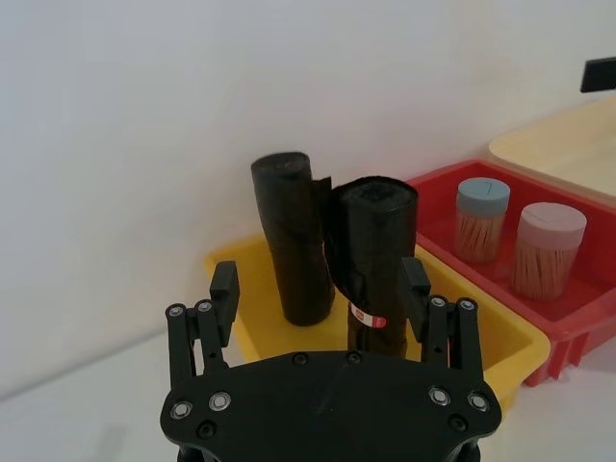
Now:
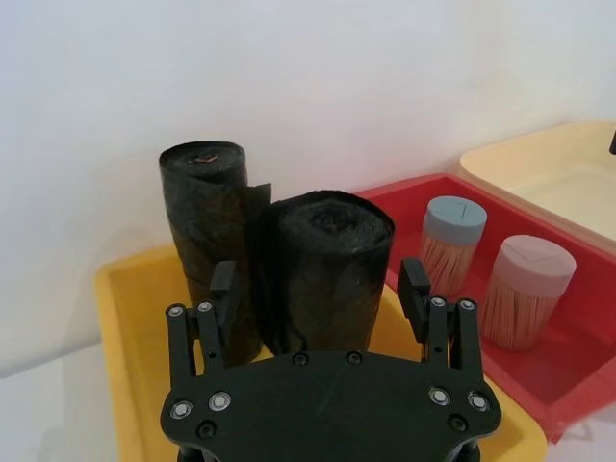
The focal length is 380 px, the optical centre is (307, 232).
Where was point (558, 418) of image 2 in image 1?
[564, 329]
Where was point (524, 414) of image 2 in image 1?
[534, 327]
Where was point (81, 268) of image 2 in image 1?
[191, 257]
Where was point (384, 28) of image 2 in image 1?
[406, 45]
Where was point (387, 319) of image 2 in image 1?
[427, 275]
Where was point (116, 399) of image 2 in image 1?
[237, 334]
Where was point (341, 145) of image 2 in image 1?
[379, 145]
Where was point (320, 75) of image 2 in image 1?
[357, 91]
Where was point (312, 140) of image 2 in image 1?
[355, 143]
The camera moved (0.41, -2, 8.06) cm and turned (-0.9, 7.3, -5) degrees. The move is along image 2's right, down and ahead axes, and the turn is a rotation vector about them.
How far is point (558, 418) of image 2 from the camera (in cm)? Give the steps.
Same point in image 1: (564, 329)
Lens distortion: small
Without the rotation = (564, 329) rotated by (0.9, -7.3, 5) degrees = (490, 334)
Shift in y = 334 - 418 = -84 px
Pixels from centre = 334 - 232 = 102 px
Depth = (focal length × move down - pixels from centre × move ahead) / shift = (380 × (-2) - 102 × 8.06) / (-84) = (-760 - 822.12) / (-84) = -1582.12 / (-84) = 18.8 cm
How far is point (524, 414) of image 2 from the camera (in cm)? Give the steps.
Same point in image 1: (534, 327)
Lens distortion: small
Without the rotation = (534, 327) rotated by (0.9, -7.3, 5) degrees = (464, 331)
Shift in y = 331 - 414 = -83 px
Pixels from centre = 331 - 232 = 99 px
Depth = (focal length × move down - pixels from centre × move ahead) / shift = (380 × (-2) - 99 × 8.06) / (-83) = (-760 - 797.94) / (-83) = -1557.94 / (-83) = 18.8 cm
